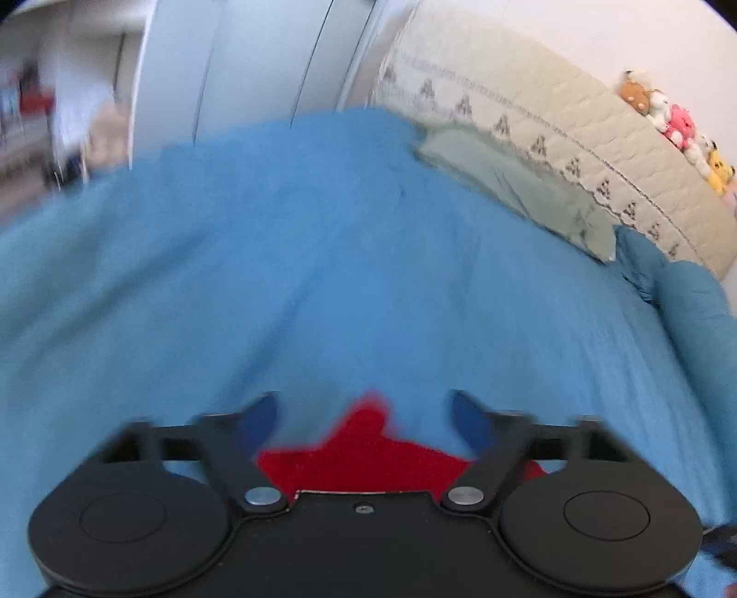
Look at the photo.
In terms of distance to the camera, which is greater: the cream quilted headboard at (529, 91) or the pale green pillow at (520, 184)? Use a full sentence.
Depth comparison of the cream quilted headboard at (529, 91) and the pale green pillow at (520, 184): the farther is the cream quilted headboard.
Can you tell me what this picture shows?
A black gripper is held over a bed with a blue sheet, with red fabric near its jaws and a pillow, a cream headboard and some plush toys further back.
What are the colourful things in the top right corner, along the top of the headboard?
They are a row of small plush toys.
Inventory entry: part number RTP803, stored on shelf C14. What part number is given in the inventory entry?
The part number is RTP803.
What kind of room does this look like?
A bedroom
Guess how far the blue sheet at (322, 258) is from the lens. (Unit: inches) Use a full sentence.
Looking through the camera, the blue sheet at (322, 258) is about 13.5 inches away.
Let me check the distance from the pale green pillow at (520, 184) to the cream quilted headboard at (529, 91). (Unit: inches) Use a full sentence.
The vector from the pale green pillow at (520, 184) to the cream quilted headboard at (529, 91) has a length of 19.2 inches.
